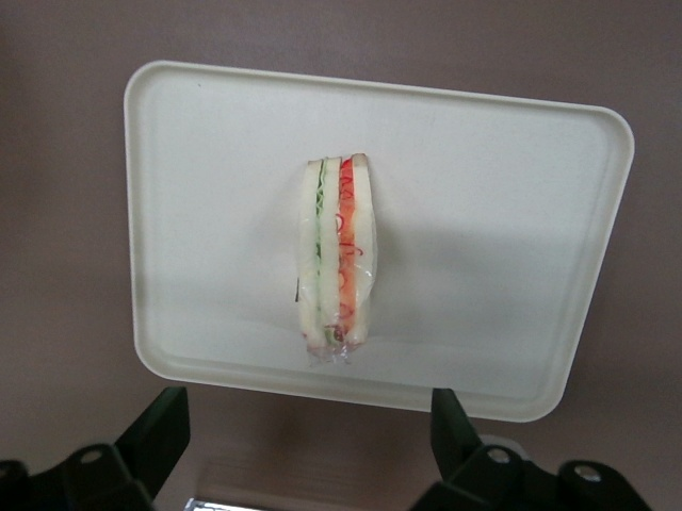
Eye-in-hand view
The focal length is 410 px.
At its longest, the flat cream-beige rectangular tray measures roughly 15.1in.
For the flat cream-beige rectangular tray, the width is 10.5in.
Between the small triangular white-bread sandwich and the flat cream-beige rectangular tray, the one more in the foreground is the small triangular white-bread sandwich.
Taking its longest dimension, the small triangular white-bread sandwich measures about 5.7in.
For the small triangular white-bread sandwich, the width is 2.1in.
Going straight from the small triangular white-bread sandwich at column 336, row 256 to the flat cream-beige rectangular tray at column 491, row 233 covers 5.2in.
